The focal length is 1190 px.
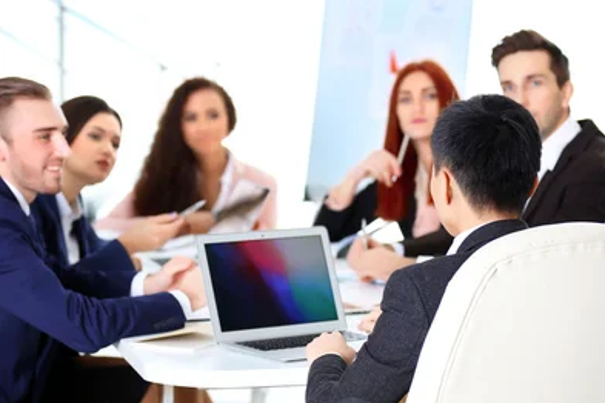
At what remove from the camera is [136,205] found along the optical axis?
504 centimetres

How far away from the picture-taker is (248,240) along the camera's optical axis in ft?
8.47

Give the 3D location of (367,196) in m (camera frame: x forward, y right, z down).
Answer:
(4.84, 0.26, -0.02)

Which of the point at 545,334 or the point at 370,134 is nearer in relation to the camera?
the point at 545,334

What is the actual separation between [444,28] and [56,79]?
2.98 meters

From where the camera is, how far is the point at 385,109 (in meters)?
5.27

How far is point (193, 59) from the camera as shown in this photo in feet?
23.1

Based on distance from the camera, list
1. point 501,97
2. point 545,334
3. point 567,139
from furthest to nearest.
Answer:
point 567,139
point 501,97
point 545,334

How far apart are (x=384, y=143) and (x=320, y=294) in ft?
7.60

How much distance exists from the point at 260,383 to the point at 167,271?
628mm

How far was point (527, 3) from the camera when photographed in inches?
276

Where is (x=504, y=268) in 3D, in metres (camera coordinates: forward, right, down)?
(1.52, 0.26, 0.09)

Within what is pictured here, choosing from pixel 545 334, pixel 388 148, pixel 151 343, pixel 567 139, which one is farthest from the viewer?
pixel 388 148

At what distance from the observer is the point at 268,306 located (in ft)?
8.38

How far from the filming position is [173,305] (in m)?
2.61

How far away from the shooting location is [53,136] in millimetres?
2629

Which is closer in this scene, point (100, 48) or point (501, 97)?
point (501, 97)

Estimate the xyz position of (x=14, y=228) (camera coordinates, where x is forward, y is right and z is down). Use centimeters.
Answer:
(246, -59, 6)

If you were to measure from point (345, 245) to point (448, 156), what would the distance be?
3024mm

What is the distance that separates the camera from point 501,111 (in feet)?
5.93

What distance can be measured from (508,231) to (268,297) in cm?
89

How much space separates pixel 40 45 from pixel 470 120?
5.92 meters

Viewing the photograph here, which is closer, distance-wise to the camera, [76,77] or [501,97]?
[501,97]
